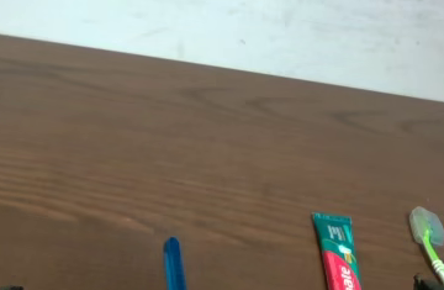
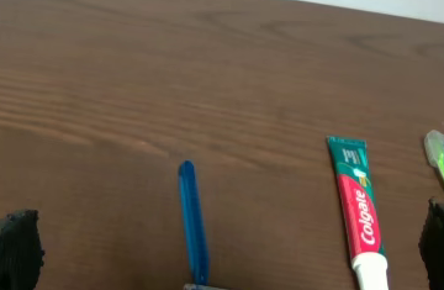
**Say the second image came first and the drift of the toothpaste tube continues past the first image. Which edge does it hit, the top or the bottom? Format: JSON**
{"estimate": "the bottom"}

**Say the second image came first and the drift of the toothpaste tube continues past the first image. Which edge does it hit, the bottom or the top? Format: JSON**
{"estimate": "the bottom"}

